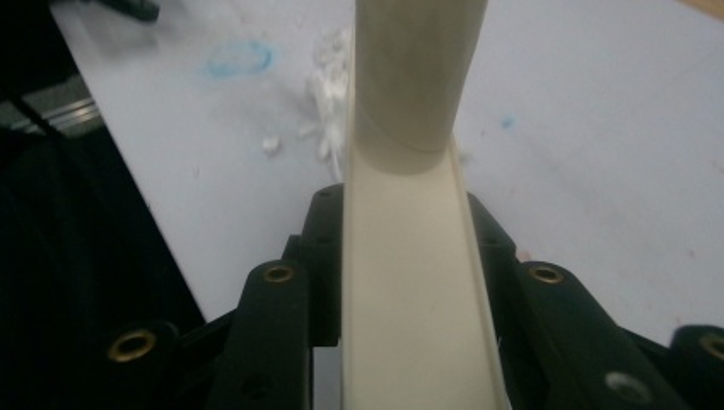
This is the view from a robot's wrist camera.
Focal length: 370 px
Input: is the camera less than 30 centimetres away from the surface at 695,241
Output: Yes.
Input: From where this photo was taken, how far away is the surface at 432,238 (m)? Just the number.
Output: 0.080
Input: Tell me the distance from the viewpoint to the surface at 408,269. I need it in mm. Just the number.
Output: 76
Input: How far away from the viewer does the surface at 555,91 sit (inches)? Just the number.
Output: 11.1
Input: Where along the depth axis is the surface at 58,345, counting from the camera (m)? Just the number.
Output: 0.221
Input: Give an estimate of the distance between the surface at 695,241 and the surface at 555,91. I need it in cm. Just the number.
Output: 13.6
